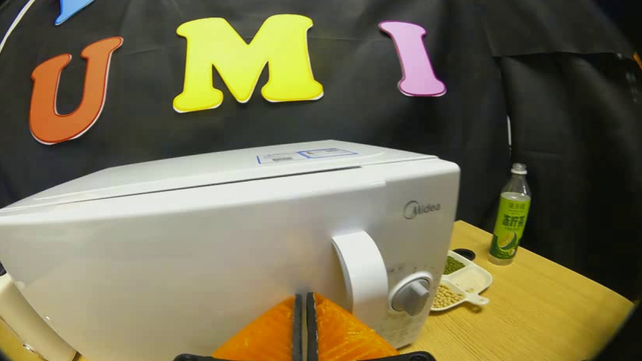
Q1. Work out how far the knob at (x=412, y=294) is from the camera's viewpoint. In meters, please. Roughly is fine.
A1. 0.16 meters.

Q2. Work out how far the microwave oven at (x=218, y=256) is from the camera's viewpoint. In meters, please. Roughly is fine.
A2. 0.12 meters.

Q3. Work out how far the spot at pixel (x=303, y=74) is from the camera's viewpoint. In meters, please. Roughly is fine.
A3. 0.55 meters.

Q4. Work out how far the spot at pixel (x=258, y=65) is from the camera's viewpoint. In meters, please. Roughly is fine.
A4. 0.51 meters.

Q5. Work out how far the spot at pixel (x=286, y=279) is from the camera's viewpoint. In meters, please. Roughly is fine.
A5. 0.13 meters.

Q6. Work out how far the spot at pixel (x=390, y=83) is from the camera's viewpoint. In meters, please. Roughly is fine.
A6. 0.59 meters.

